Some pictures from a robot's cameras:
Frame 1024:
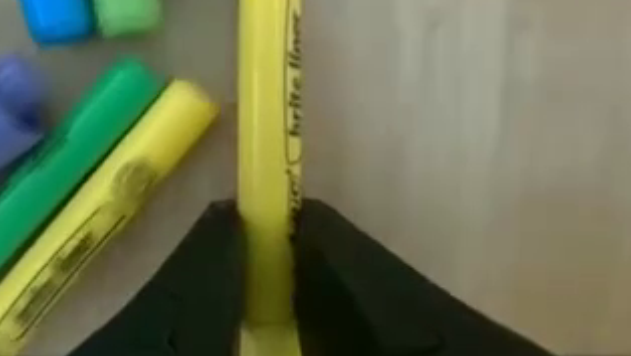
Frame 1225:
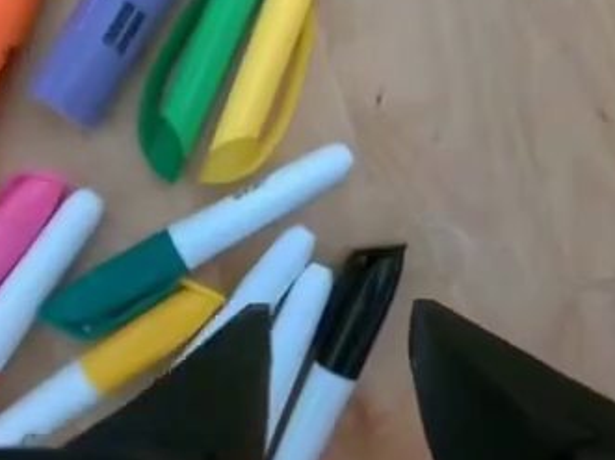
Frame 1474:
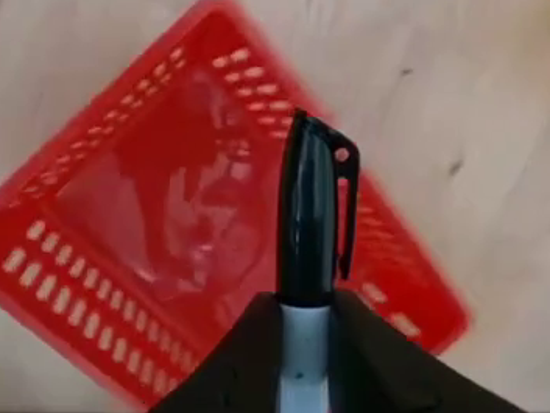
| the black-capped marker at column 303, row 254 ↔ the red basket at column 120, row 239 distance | 5 inches |
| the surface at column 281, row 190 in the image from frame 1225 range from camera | 6 inches |
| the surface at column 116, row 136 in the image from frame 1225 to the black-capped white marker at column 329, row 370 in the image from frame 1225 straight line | 3 inches |
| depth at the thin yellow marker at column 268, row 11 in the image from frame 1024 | 4 inches |
